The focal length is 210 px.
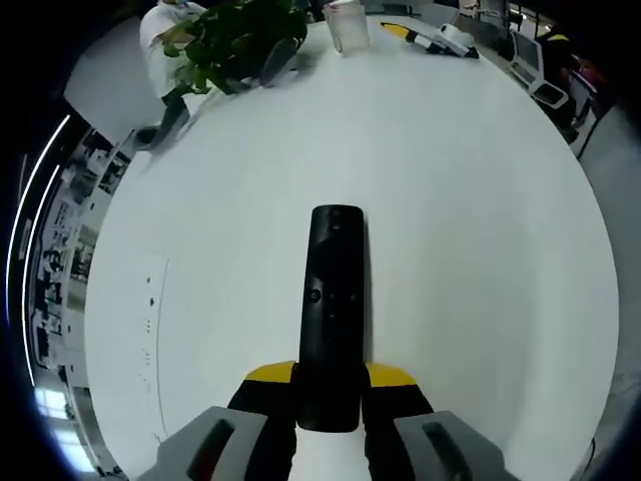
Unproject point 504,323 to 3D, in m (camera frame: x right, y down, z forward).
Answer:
(0.131, 0.051, 0.114)

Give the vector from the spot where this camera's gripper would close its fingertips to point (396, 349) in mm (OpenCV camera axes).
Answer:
(47, 14, 6)

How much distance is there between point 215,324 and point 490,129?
364 mm

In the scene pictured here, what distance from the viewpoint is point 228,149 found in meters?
0.238

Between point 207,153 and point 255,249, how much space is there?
0.203 meters

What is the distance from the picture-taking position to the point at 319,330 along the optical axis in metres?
0.114

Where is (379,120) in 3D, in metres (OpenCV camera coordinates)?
(0.053, -0.149, 0.196)

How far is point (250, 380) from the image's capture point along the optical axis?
80 millimetres

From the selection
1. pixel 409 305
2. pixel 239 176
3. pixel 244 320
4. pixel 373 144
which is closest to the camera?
pixel 409 305

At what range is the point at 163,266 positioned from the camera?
20.5 centimetres

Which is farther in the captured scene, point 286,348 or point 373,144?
point 373,144

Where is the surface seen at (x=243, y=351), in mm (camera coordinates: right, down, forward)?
(-73, 80, 153)

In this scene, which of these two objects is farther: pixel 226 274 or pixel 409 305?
pixel 226 274

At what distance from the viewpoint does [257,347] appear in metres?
0.152

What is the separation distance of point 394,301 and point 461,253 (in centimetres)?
6.4

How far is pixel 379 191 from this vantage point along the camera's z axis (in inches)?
6.62

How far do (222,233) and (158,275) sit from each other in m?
0.122

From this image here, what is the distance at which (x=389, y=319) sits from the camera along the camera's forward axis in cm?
13.8

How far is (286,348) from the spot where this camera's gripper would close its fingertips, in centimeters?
4.3

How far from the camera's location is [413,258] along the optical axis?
14.6cm

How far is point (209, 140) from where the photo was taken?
0.866 ft

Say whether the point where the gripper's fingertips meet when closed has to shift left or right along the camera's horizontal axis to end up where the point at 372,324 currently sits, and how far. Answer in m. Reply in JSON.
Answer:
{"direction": "right", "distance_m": 0.031}

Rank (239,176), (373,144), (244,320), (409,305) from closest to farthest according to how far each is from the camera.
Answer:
(409,305)
(244,320)
(373,144)
(239,176)

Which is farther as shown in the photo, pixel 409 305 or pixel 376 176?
pixel 376 176

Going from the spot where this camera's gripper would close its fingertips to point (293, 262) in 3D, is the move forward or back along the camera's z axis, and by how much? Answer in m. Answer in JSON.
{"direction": "forward", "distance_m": 0.042}

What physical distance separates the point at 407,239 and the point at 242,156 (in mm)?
212

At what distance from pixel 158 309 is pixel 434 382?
0.294 m
